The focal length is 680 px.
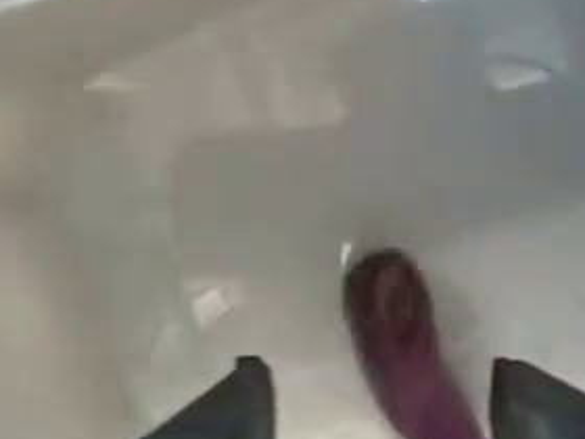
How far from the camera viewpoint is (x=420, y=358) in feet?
0.519

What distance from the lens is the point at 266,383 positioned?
96 mm

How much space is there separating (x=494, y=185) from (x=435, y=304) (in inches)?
1.22

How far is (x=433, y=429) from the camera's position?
16.2 centimetres

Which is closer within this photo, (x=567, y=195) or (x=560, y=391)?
(x=560, y=391)

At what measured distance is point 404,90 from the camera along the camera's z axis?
5.90 inches

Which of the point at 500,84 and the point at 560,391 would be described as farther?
the point at 500,84

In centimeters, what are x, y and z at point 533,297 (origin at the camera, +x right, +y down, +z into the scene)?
(5.7, 1.8, 15.5)

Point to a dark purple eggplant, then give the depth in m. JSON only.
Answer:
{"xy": [406, 383], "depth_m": 0.160}

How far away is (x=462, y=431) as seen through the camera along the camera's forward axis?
6.37 inches

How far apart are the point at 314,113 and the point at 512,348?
7.2 centimetres

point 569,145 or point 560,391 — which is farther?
point 569,145

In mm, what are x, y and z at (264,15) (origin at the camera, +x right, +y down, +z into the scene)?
(-6, -44, 152)

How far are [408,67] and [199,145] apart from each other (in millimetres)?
51

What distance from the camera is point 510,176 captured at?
150mm

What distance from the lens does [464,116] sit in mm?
149

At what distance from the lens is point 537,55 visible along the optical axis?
0.144m

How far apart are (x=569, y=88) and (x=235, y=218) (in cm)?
8.0
